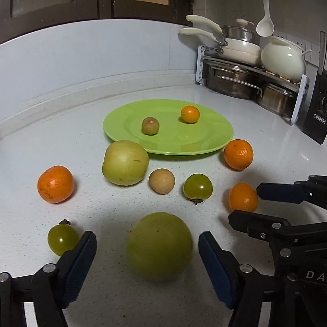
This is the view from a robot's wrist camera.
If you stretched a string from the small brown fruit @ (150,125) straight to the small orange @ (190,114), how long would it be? The 3D distance between the small brown fruit @ (150,125) and the small orange @ (190,114) comes to 3.2 in.
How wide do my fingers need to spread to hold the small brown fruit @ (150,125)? The breadth of the small brown fruit @ (150,125) is about 1.1 in.
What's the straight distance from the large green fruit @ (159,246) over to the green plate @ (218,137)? Measured in 3D, the distance from the large green fruit @ (159,246) to the green plate @ (218,137) is 8.1 in.
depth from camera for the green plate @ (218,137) The distance from the camera to the green plate @ (218,137) is 9.6 in.
